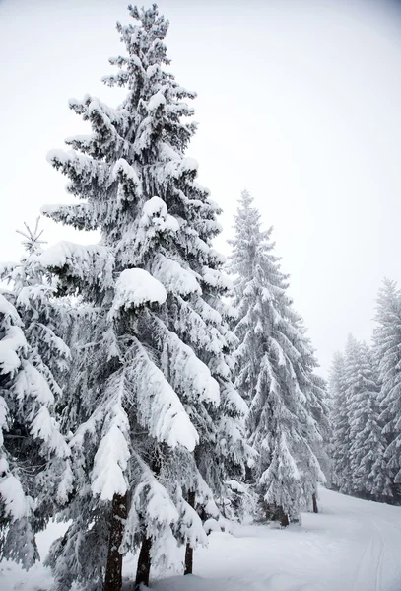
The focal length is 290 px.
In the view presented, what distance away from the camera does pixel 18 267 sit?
595 centimetres

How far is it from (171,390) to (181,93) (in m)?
8.03

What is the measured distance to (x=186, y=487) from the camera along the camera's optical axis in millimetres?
6820

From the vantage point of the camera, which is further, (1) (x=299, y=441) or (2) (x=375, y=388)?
(2) (x=375, y=388)

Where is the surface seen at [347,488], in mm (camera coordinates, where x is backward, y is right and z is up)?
(-32338, 16296, -21451)

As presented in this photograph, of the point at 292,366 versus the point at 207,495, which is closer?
the point at 207,495

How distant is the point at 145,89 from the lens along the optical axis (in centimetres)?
758

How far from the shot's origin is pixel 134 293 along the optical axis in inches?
189

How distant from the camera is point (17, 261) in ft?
20.6

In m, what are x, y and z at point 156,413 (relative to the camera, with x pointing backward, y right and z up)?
(-5.22, -0.79, -2.12)

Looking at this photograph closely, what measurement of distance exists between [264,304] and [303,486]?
9446mm

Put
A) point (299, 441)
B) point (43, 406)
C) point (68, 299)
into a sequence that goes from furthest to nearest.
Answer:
1. point (299, 441)
2. point (68, 299)
3. point (43, 406)

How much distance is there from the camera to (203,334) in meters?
6.92

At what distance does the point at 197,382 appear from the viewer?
17.8 ft

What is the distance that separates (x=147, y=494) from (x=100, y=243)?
211 inches

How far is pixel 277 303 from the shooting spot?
17.0m

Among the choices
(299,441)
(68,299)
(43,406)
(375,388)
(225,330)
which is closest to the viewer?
(43,406)

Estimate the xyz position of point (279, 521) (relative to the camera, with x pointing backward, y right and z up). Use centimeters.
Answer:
(-1513, 409, -1172)

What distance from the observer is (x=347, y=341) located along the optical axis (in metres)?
31.4

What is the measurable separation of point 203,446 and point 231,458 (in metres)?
0.87

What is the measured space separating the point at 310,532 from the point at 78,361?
13947mm

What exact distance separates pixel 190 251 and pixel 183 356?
3400 mm

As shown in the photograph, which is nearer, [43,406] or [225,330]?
[43,406]
